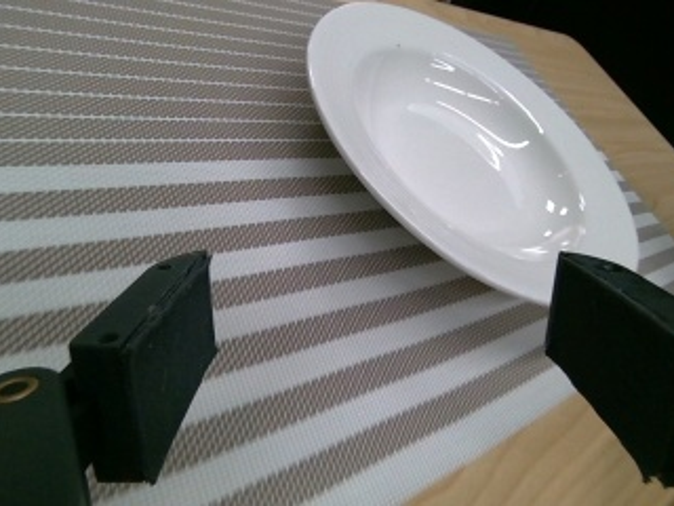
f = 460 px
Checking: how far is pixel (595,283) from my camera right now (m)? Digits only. 0.085
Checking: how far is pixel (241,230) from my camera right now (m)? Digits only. 0.185
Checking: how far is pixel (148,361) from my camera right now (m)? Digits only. 0.071
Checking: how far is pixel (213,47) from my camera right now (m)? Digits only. 0.243
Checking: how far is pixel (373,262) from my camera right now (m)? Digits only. 0.208
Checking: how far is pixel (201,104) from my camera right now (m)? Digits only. 0.215
